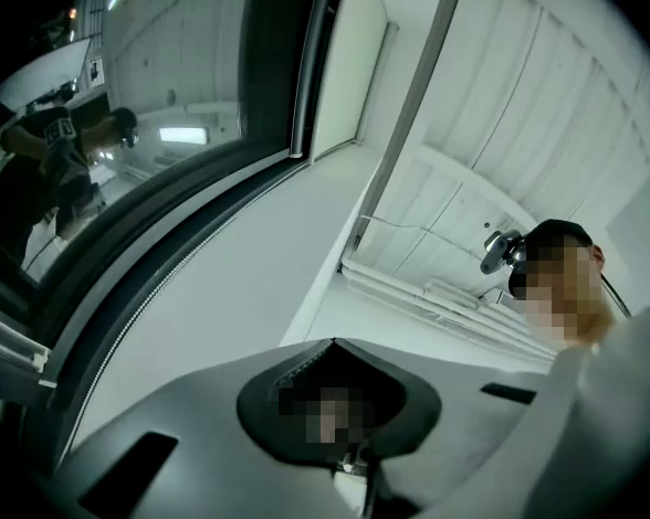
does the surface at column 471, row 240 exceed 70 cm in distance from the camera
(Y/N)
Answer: Y.
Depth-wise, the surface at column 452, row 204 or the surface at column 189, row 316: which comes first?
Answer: The surface at column 189, row 316.
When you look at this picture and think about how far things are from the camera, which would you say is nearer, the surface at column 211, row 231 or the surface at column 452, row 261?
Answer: The surface at column 211, row 231.
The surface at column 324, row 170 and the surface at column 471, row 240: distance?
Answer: About 162.5 cm.
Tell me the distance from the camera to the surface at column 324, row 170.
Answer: About 55.9 cm.
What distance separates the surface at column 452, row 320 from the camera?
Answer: About 161.6 cm.
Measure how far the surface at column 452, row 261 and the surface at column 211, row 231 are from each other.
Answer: About 203.0 cm.
